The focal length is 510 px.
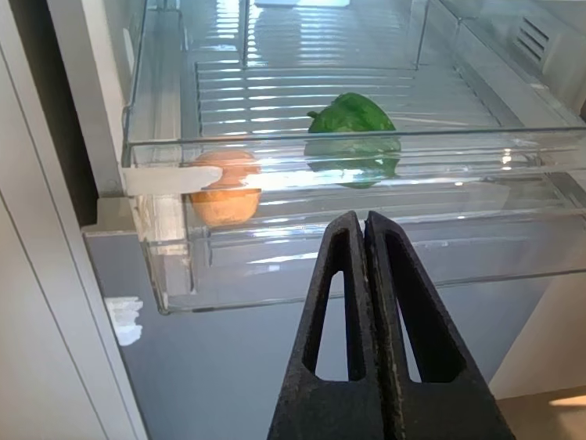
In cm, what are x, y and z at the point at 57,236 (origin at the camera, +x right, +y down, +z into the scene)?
(-29.8, 2.2, 65.5)

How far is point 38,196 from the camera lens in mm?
611

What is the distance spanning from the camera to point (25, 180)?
59.2cm

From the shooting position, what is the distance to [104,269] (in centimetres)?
58.2

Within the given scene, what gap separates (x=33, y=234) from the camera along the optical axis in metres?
0.64

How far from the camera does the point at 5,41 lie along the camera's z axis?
1.620ft

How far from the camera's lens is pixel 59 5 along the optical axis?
465 millimetres

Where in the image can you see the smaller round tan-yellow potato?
(224, 200)

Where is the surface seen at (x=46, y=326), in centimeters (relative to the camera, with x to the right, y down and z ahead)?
(-36.2, 15.7, 75.3)

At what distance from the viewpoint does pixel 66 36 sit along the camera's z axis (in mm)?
483

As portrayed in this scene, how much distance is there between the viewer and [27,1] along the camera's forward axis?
0.48m
